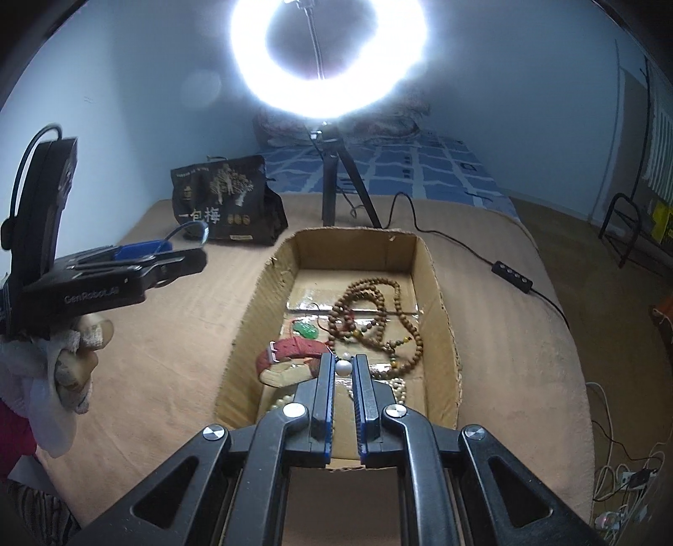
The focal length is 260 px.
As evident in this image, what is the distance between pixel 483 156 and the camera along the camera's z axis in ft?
4.155

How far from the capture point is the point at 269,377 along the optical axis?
21.1 centimetres

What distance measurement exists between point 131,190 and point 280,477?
0.826 m

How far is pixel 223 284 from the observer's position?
0.359 m

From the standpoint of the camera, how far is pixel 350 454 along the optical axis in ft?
0.608

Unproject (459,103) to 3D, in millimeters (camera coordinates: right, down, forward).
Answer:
(699, -1100, 1084)

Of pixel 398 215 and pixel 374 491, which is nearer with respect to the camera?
pixel 374 491

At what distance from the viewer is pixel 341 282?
338 mm

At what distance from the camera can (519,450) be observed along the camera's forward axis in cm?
16.6

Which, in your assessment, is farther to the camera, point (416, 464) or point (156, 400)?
point (156, 400)

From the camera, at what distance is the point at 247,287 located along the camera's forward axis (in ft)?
1.149

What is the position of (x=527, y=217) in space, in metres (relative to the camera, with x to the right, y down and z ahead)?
(1.136, -0.453, 1.206)

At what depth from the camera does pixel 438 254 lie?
38.2 cm

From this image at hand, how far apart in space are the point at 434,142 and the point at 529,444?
1316 mm

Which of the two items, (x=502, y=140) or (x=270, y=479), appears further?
(x=502, y=140)

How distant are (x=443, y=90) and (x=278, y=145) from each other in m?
1.003

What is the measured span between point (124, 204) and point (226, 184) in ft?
1.449
